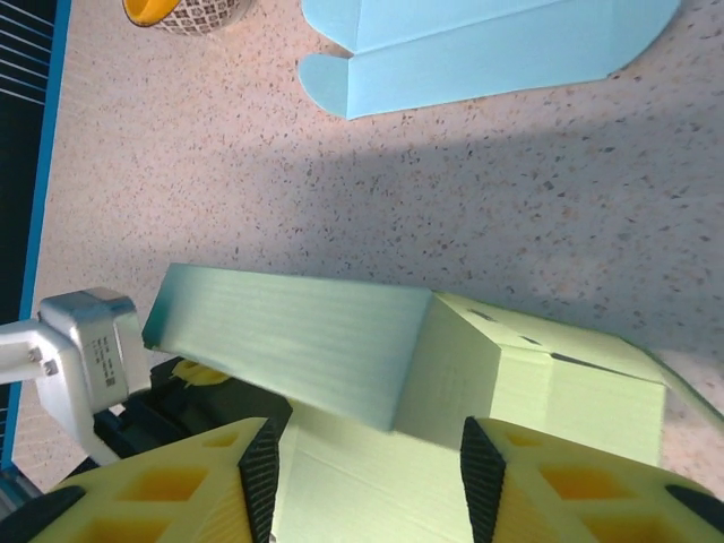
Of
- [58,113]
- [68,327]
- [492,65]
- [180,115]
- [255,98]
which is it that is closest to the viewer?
[68,327]

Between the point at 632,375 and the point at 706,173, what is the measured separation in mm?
85

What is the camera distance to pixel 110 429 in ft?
0.678

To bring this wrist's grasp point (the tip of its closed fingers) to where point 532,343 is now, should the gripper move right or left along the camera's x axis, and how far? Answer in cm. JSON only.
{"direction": "right", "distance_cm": 7.3}

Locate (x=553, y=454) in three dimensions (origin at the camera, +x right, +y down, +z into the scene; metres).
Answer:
(0.031, 0.029, 0.072)

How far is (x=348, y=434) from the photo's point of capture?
256mm

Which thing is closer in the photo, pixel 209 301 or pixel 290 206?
pixel 209 301

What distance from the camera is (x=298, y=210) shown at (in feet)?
0.982

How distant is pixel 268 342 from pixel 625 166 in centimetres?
16.5

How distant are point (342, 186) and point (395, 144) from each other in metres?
0.043

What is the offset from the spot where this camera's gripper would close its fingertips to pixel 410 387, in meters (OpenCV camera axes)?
(0.010, -0.007, 0.015)

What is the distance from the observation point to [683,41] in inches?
7.07

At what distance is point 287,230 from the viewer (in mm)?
304

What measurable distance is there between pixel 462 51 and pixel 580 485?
22.6 centimetres

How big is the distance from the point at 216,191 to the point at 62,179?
31.1cm

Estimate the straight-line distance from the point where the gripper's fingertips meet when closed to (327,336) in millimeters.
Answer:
40

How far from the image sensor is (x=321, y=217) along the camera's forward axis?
287 mm

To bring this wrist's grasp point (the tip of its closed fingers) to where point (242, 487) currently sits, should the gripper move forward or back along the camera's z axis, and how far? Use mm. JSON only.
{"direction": "back", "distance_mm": 23}

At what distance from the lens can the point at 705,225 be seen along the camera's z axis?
171 millimetres

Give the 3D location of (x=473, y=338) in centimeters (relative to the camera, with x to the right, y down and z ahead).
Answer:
(3.2, 1.8, 12.9)

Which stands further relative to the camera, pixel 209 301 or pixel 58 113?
pixel 58 113

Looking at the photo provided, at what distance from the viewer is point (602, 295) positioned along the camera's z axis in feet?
0.623

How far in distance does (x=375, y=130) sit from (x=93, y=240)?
366 millimetres

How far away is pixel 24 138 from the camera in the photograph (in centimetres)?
59.9

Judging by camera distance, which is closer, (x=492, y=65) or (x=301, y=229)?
(x=492, y=65)

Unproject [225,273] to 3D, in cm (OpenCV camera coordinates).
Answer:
(-5.4, -0.1, 17.3)

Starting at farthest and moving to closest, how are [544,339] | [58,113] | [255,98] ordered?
[58,113]
[255,98]
[544,339]
